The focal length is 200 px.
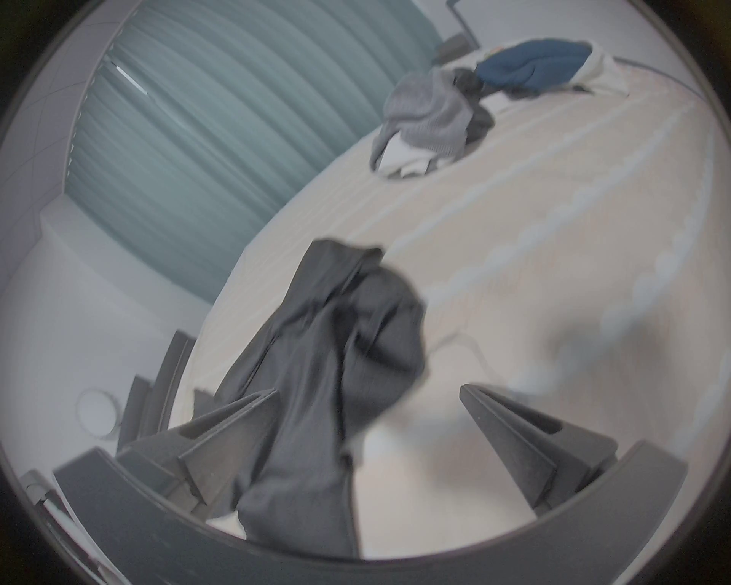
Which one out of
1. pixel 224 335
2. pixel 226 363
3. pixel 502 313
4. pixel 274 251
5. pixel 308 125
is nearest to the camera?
pixel 502 313

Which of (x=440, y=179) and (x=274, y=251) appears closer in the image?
(x=440, y=179)

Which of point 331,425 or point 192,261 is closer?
point 331,425

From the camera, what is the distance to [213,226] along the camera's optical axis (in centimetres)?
140.1

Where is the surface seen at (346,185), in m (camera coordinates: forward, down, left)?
(0.439, -0.261, 0.044)

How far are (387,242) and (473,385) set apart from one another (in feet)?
0.506

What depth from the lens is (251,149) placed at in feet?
3.446

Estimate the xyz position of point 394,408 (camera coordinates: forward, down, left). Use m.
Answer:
(0.108, 0.069, -0.018)

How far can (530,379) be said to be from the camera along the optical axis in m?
0.073

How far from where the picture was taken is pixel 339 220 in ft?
1.063

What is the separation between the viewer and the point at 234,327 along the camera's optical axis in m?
0.403

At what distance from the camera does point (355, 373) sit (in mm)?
132

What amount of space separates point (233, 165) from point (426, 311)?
5.475ft

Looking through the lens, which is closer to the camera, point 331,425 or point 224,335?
point 331,425

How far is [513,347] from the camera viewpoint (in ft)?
0.283

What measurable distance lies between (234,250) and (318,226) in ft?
5.533

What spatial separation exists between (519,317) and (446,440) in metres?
0.076

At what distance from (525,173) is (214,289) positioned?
2.591 meters

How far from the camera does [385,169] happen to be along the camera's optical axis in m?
0.261

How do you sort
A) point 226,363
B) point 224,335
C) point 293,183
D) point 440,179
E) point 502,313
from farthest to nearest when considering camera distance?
point 293,183
point 224,335
point 226,363
point 440,179
point 502,313

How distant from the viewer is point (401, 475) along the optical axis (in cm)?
8.4

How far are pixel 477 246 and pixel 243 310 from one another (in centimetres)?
47.6

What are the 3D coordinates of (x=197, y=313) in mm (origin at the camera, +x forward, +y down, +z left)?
(1935, 242, 2014)
